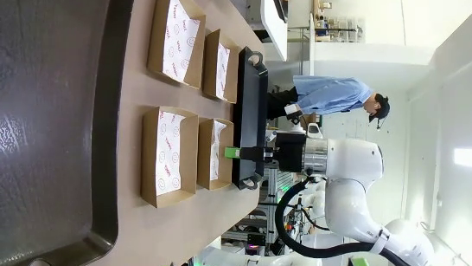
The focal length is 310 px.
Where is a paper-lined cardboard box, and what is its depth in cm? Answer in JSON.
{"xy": [154, 189], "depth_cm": 42.3}
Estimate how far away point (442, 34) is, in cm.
391.6
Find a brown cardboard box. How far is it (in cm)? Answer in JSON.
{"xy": [188, 124], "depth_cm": 53.5}
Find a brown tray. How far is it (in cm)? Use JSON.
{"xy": [66, 1], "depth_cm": 24.4}
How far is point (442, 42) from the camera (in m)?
3.898
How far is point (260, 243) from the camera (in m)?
2.594
